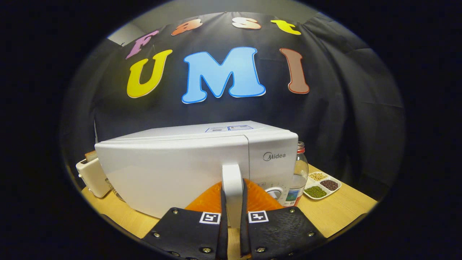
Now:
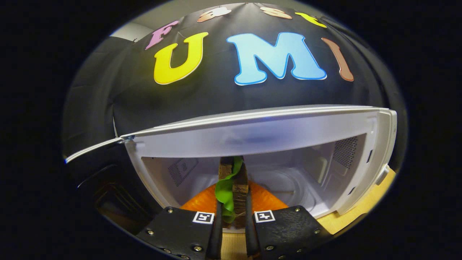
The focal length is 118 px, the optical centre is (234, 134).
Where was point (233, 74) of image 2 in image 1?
[182, 93]
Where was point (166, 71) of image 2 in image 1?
[135, 85]
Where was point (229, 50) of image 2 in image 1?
[184, 68]
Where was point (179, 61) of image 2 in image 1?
[146, 77]
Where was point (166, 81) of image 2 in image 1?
[134, 95]
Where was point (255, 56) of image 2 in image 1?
[201, 76]
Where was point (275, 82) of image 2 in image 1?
[214, 100]
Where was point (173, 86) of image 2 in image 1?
[140, 99]
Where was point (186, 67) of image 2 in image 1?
[150, 85]
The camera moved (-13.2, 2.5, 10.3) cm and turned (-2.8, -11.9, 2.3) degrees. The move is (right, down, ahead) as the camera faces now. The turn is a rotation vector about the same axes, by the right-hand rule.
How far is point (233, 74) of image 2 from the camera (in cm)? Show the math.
In image 1: (182, 93)
Lens distortion: too large to triangulate
Depth ≈ 35.5 cm
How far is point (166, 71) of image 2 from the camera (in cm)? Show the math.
In image 1: (135, 85)
Lens distortion: too large to triangulate
Depth ≈ 38.0 cm
